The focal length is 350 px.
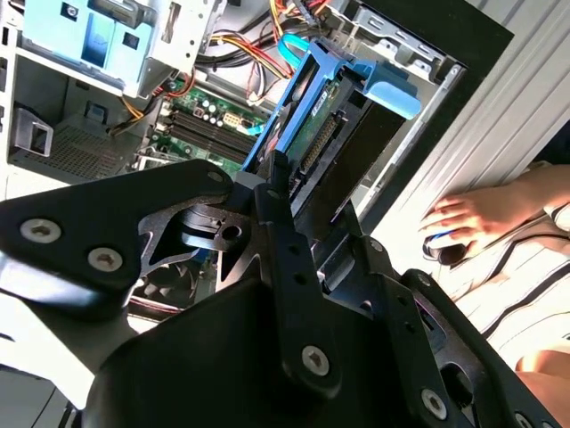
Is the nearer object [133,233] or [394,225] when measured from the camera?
[133,233]

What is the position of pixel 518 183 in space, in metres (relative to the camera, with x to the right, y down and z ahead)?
(0.361, -0.045, 0.537)

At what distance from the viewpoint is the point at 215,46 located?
14.86 inches

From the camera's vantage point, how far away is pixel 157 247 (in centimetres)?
10.2

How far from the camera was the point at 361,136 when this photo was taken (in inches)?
5.12

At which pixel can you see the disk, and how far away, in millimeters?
(325, 125), 138 millimeters

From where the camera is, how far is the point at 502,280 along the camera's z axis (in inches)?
25.51

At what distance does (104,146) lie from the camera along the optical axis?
406 mm

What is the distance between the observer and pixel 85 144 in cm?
39.0

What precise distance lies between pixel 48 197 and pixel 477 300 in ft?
2.509

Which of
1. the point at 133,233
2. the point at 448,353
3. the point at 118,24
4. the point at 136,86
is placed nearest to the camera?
the point at 133,233

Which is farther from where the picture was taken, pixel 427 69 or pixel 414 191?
pixel 414 191

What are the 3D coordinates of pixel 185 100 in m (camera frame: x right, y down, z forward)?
(-0.120, -0.137, 0.429)

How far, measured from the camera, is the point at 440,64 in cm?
28.2

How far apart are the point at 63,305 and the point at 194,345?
1.01 inches

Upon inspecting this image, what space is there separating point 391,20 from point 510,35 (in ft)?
0.311

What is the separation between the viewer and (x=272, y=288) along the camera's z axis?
7.9 centimetres

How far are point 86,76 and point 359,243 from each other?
0.842ft
